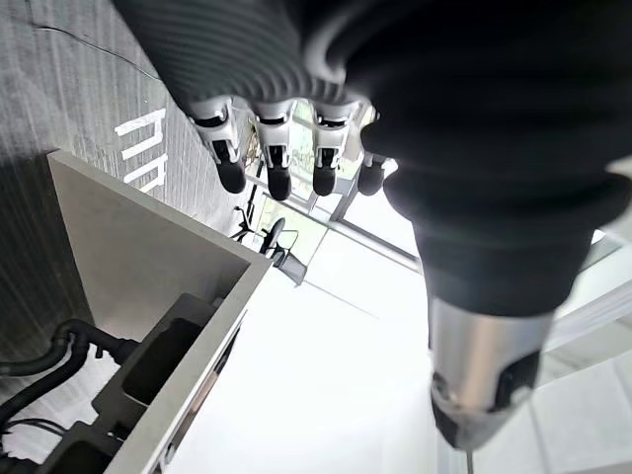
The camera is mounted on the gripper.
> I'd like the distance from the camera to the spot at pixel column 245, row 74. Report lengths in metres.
around 0.084 meters
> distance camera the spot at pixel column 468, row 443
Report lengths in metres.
around 0.076 meters
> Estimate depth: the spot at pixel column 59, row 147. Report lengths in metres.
around 0.935 meters
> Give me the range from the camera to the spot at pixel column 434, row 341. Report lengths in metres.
around 0.083 meters
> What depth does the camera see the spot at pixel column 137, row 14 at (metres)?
around 0.069 meters
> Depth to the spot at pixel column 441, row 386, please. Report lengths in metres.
around 0.077 meters
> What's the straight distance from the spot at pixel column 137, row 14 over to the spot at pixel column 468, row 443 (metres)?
around 0.127 meters
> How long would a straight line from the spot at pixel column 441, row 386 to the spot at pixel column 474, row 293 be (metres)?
around 0.029 meters
